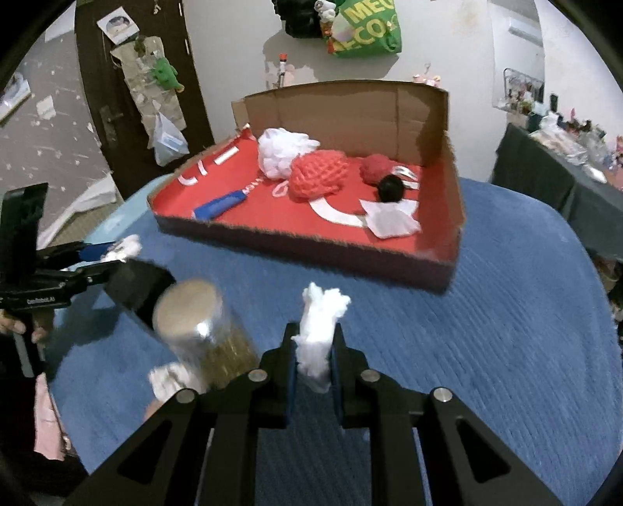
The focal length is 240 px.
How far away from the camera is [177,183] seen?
0.967 ft

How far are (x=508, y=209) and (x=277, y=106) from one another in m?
0.409

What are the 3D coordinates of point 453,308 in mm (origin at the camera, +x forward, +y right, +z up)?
(162, 111, -30)

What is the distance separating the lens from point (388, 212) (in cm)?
23.6

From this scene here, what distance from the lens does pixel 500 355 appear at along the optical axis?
0.126m

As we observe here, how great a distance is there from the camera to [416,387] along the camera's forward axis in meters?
0.129

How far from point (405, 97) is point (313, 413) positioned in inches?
15.35

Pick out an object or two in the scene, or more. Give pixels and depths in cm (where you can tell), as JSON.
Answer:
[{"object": "red mesh puff", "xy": [319, 174]}, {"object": "black pompom", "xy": [390, 186], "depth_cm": 24.5}, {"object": "blue tablecloth", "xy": [506, 331], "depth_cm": 13.7}, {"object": "white mesh puff", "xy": [284, 151]}, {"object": "dark square tin", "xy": [136, 285], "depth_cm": 13.5}, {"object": "smaller red ball", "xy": [375, 167], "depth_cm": 28.6}]

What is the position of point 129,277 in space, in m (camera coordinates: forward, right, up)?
(0.142, -0.138, -0.006)

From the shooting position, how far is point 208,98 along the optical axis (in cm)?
120.9

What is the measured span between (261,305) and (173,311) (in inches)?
3.72

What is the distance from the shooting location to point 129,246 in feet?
0.599

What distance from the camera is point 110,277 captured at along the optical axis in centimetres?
15.5

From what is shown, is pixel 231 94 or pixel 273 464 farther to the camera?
pixel 231 94

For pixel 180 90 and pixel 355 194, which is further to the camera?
pixel 180 90

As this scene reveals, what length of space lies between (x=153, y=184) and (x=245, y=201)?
431 millimetres

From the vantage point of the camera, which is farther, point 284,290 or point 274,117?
point 274,117

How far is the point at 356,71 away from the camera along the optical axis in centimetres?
84.9
